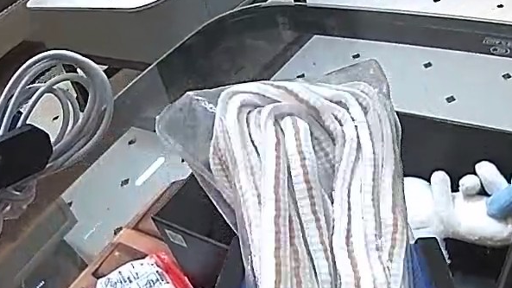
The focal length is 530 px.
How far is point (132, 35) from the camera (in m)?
1.033
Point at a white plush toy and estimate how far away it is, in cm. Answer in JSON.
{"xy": [440, 213], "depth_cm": 26.4}
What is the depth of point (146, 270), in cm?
29.3
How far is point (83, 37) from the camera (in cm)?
114.0
